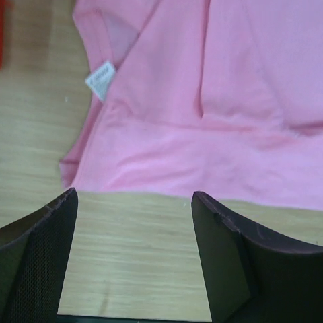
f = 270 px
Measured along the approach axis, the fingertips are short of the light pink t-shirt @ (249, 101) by 15 cm.
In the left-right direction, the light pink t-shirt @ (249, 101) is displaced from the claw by 12 cm to the right.
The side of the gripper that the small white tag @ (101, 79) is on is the left.
